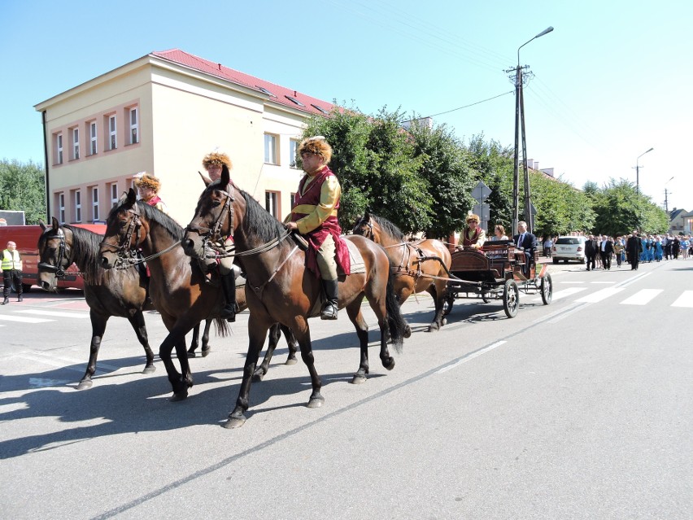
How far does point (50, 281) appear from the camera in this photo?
19.0 ft

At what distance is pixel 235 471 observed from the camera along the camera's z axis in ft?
11.2

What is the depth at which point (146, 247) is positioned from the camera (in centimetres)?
529

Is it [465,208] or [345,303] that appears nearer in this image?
[345,303]

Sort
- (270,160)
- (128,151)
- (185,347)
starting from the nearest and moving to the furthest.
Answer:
(185,347) < (128,151) < (270,160)

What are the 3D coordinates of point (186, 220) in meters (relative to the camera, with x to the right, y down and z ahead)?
(-7.27, -1.78, 22.22)

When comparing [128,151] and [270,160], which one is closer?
[128,151]

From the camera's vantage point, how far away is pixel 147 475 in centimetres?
338

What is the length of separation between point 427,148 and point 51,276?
18138 mm

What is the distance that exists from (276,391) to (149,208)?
8.04 ft

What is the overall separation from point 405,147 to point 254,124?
31.4 feet

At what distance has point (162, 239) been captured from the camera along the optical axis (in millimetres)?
5293

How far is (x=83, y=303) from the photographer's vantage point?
1520cm

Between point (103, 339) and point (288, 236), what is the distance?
608 centimetres

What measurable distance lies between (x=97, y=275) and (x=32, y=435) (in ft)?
6.80

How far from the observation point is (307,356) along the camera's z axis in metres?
4.75

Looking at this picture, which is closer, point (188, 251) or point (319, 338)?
point (188, 251)

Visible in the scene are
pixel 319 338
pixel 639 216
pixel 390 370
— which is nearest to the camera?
pixel 390 370

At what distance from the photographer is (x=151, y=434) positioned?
4184mm

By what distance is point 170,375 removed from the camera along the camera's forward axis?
503 cm

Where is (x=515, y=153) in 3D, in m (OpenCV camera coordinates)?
(7.51, -4.74, 21.75)

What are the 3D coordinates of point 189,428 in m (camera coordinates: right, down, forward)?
(-1.39, 1.48, 4.30)

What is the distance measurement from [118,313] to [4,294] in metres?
12.6
